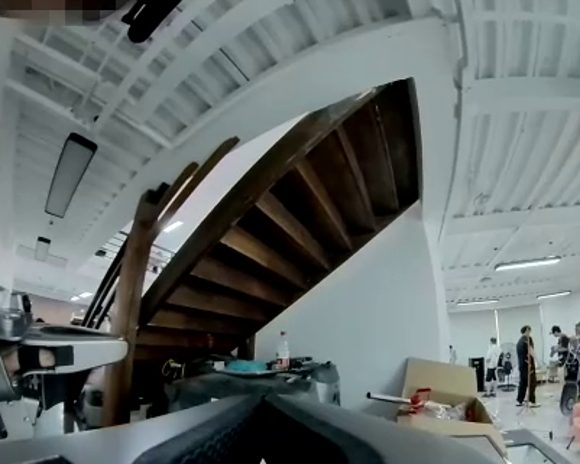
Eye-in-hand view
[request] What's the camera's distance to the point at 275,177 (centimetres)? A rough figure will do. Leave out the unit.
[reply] 108
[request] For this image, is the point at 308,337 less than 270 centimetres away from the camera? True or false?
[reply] True
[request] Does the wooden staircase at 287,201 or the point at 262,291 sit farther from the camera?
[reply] point at 262,291
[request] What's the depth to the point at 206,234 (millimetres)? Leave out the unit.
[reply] 1143
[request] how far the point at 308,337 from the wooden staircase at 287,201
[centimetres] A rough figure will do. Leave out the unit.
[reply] 128
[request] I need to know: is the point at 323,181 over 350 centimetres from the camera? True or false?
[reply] False
